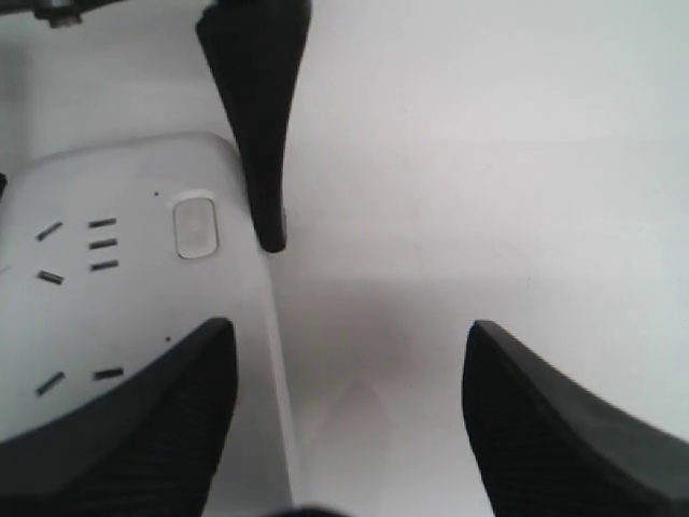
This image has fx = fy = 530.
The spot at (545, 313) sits 7 inches from the camera.
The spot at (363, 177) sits 7 inches from the camera.
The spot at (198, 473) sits 4 inches from the camera.
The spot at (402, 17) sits 8 inches from the camera.
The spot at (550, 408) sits 3 inches from the camera.
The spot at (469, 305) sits 7 inches from the camera.
